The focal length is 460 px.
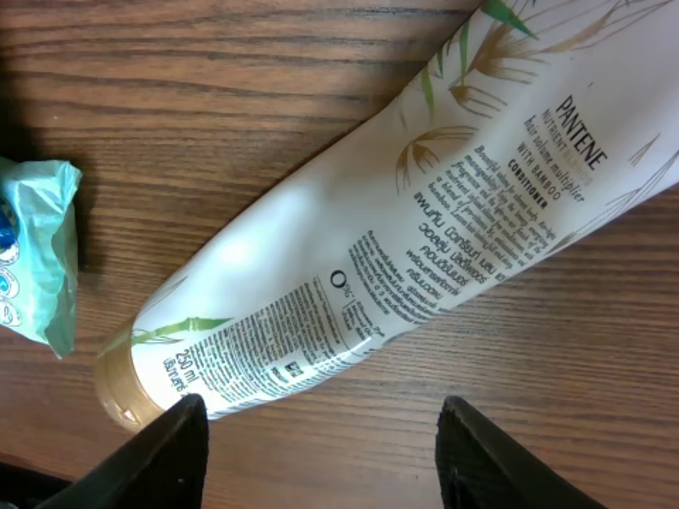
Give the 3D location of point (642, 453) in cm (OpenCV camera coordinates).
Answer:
(12.1, 8.0, 18.8)

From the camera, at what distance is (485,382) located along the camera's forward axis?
18.6 centimetres

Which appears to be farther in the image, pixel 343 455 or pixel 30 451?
pixel 30 451

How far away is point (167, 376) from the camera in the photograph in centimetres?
14.2

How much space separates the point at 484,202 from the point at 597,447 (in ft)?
0.50

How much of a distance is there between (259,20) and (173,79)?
3.5cm

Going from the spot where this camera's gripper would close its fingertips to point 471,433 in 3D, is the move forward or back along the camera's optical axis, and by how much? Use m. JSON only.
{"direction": "back", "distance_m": 0.019}

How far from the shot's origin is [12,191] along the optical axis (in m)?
0.16

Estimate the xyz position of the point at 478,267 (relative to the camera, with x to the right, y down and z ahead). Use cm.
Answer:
(3.1, 0.3, 10.4)

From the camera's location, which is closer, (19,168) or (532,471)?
(532,471)

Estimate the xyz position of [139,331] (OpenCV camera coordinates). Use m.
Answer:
(-0.067, 0.026, 0.150)

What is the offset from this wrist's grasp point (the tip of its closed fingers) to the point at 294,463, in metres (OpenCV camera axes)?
(-0.022, 0.086, 0.170)

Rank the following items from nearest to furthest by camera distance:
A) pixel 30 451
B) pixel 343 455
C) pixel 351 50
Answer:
pixel 351 50 → pixel 343 455 → pixel 30 451

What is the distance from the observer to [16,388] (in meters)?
0.30

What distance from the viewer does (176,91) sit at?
0.14 meters

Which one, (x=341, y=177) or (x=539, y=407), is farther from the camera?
(x=539, y=407)

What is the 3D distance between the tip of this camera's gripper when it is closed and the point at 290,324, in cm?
3.5

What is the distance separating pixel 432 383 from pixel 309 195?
11.2 centimetres

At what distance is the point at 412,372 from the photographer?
193 mm

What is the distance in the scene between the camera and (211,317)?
0.14 metres

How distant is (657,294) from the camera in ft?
0.47

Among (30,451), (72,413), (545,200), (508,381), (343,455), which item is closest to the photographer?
(545,200)

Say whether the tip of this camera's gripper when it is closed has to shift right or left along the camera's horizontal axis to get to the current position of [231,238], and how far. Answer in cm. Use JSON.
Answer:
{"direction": "left", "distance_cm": 2.9}

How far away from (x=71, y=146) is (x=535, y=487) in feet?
0.58

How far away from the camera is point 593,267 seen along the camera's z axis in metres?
0.14
